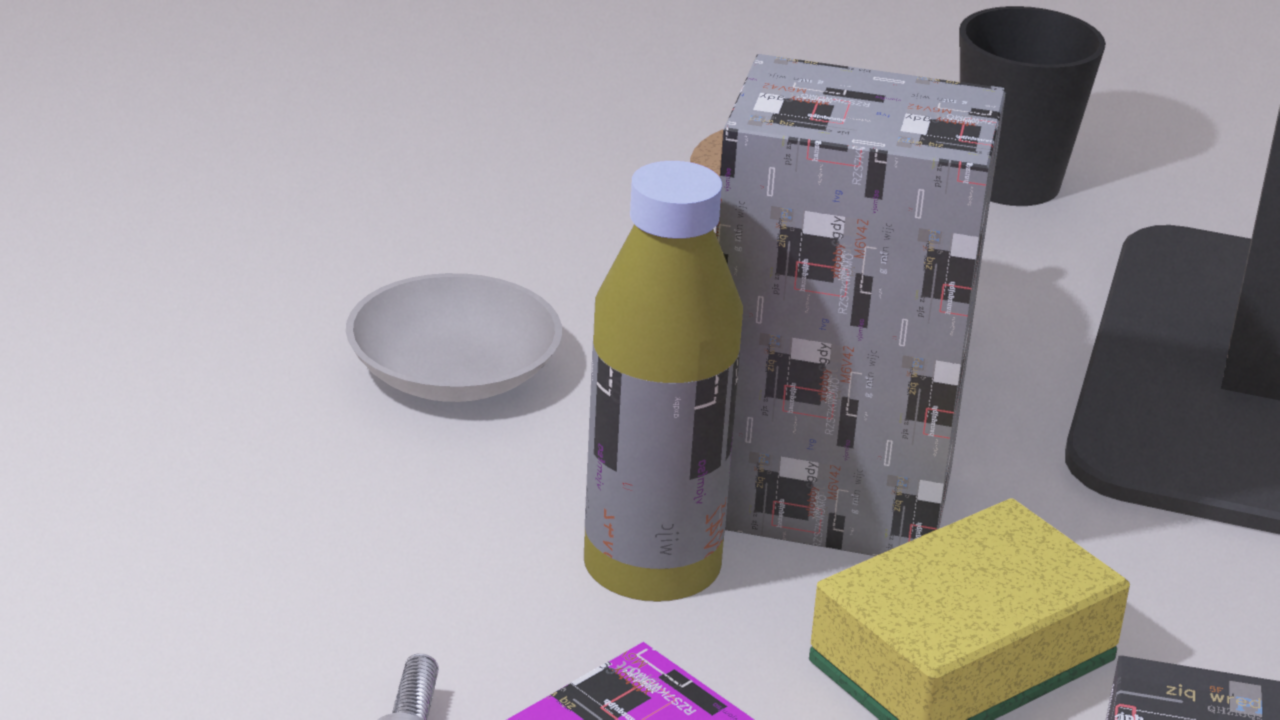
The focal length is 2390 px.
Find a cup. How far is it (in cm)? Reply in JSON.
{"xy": [1032, 92], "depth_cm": 108.4}
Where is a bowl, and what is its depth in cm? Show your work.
Pixel: (453, 335)
Edge pixels: (347, 337), (560, 337)
Size in the image = 560 - 347 = 213 px
Real size ≈ 8.6 cm
Distance = focal length * real size / size in the image = 2390 * 8.6 / 213 = 96.5 cm
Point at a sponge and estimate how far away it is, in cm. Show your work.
Pixel: (968, 619)
Edge pixels: (834, 681), (1105, 564)
Size in the image = sqrt((1105 - 834)^2 + (681 - 564)^2) = 295 px
Real size ≈ 10.3 cm
Distance = focal length * real size / size in the image = 2390 * 10.3 / 295 = 83.4 cm
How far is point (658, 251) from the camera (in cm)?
79.4
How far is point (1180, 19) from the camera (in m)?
1.319
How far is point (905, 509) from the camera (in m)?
0.871
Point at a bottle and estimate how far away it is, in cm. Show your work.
Pixel: (663, 393)
Edge pixels: (591, 377), (736, 385)
Size in the image = sqrt((736 - 591)^2 + (385 - 377)^2) = 145 px
Real size ≈ 5.0 cm
Distance = focal length * real size / size in the image = 2390 * 5.0 / 145 = 82.4 cm
